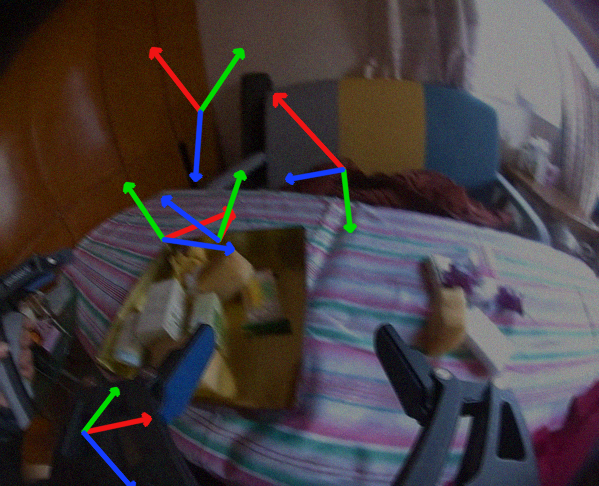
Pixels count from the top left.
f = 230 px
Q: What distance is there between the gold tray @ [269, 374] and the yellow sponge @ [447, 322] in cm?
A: Roughly 20.7 centimeters.
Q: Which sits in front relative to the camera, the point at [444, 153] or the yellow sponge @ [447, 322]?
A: The yellow sponge @ [447, 322].
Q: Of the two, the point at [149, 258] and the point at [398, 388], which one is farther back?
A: The point at [149, 258].
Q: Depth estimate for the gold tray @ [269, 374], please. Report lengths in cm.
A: Roughly 23.9 centimeters.
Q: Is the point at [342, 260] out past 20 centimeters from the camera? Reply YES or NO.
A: YES.
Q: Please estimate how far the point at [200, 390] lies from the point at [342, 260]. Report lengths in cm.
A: Roughly 28.3 centimeters.
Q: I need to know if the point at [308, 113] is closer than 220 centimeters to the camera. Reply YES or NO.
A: YES.
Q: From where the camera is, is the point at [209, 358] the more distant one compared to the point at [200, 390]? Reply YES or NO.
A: NO.
